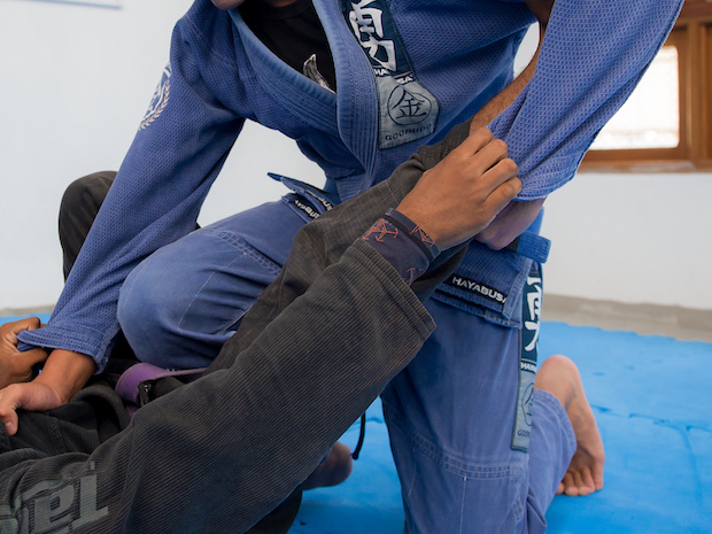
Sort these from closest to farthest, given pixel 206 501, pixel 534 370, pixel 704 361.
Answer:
pixel 206 501
pixel 534 370
pixel 704 361

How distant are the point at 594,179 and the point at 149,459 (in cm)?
368

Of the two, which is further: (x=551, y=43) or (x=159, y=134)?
(x=159, y=134)

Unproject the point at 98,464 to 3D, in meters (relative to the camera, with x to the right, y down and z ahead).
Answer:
(-0.30, 0.23, 0.94)

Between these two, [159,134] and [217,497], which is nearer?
[217,497]

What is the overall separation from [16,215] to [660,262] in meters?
3.02

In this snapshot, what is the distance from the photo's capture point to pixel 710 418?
242 cm

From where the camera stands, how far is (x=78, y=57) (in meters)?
3.96

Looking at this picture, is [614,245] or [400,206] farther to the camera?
[614,245]

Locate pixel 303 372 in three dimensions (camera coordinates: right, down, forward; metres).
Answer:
(-0.06, 0.11, 0.89)

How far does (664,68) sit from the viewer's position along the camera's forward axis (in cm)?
414

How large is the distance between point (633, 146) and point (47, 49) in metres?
2.90

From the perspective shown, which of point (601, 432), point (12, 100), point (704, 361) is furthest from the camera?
point (12, 100)

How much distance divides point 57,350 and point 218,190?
10.7 feet

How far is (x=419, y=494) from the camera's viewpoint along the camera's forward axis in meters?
1.40

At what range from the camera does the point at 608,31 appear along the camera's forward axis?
1167mm

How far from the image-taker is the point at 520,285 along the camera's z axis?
1406 millimetres

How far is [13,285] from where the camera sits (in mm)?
3864

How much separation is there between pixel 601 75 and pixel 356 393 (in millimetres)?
579

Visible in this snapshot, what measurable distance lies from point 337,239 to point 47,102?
10.9 feet

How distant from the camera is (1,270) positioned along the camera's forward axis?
3.82 metres

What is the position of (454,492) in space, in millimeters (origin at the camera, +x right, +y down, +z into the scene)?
(144, 346, 1367)

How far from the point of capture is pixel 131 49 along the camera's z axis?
4.14 m
